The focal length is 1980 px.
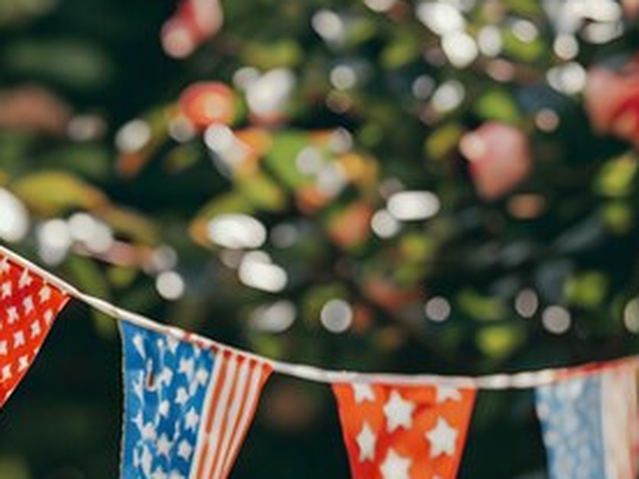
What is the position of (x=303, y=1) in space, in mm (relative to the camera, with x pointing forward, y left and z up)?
(3146, 26, 378)

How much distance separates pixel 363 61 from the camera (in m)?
3.25

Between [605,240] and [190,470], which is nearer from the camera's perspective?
[190,470]

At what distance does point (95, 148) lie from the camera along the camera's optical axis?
3.92 meters

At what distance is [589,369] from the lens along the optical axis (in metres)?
2.69

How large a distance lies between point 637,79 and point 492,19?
32 centimetres

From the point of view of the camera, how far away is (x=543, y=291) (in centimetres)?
302

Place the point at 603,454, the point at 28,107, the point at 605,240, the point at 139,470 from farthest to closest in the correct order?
the point at 28,107
the point at 605,240
the point at 603,454
the point at 139,470

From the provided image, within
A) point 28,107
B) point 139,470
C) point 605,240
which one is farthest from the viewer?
point 28,107

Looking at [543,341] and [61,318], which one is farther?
[61,318]

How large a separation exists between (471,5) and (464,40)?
0.08 meters

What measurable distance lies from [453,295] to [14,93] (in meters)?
1.12

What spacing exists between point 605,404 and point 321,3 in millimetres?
876

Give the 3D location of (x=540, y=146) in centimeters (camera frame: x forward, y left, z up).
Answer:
(316, -35, 15)

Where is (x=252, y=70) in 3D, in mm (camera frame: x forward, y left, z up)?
(3450, 116, 295)

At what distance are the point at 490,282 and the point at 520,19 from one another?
46 cm

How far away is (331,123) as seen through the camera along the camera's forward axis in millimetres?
3611

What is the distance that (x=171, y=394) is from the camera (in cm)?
219

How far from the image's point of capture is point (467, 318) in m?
3.20

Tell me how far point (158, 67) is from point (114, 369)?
66cm

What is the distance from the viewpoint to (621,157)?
3.05m

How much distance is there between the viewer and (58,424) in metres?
4.26

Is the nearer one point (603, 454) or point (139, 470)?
point (139, 470)
